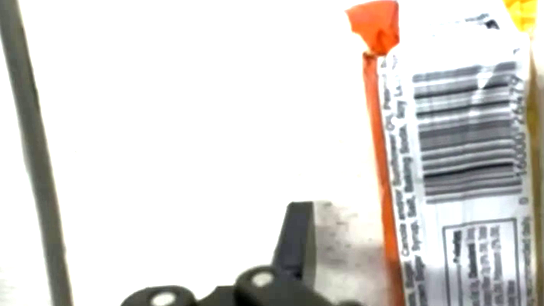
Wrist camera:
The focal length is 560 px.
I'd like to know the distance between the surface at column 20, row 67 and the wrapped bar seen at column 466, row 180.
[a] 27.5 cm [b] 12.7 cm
[b] 12.7 cm
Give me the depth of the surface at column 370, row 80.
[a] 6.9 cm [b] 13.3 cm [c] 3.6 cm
[b] 13.3 cm
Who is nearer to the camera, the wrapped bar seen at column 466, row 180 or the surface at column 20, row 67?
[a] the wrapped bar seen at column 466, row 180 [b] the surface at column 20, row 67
[a] the wrapped bar seen at column 466, row 180
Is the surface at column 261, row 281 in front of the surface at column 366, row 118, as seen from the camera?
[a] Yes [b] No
[a] Yes
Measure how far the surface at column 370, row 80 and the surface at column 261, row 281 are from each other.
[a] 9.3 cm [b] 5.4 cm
[b] 5.4 cm
